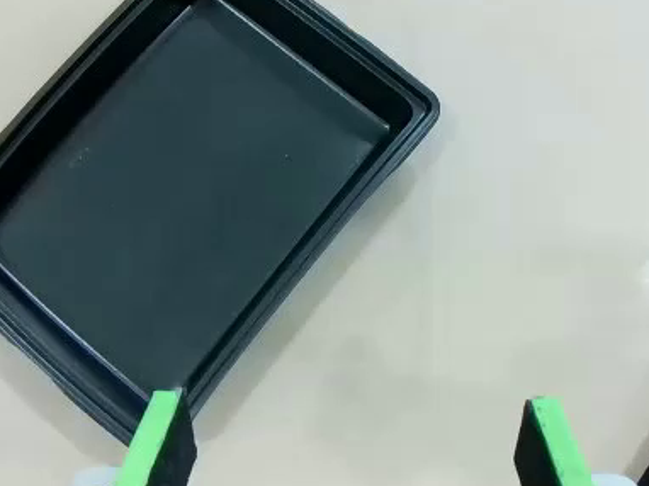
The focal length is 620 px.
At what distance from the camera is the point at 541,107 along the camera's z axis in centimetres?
29.5

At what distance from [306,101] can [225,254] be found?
0.08m

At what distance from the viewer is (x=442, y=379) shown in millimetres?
268

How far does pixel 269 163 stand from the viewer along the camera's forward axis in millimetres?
269

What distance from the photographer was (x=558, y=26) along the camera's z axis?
304 millimetres

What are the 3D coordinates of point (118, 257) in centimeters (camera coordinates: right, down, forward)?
(-9.0, 0.6, 25.5)

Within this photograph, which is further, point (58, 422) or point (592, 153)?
point (592, 153)

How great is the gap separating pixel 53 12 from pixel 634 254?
1.064 ft

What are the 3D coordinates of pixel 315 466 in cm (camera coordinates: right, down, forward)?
(-0.5, 9.8, 25.5)

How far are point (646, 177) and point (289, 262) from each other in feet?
0.65

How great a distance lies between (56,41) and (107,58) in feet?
0.15

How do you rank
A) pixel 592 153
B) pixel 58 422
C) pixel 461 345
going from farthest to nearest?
pixel 592 153
pixel 461 345
pixel 58 422

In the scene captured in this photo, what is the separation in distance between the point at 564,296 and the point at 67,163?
24.4cm

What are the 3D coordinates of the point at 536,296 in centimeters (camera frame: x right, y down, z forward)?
(10.2, 2.6, 28.0)

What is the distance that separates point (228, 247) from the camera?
0.26 meters

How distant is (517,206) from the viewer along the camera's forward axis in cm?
28.5

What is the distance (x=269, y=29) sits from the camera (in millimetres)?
275

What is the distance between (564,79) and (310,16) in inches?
5.61

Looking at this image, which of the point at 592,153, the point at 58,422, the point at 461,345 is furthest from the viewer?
the point at 592,153

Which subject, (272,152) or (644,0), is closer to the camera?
(272,152)

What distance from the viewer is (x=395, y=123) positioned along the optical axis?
271mm

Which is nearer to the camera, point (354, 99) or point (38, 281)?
point (38, 281)

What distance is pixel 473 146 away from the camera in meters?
0.29
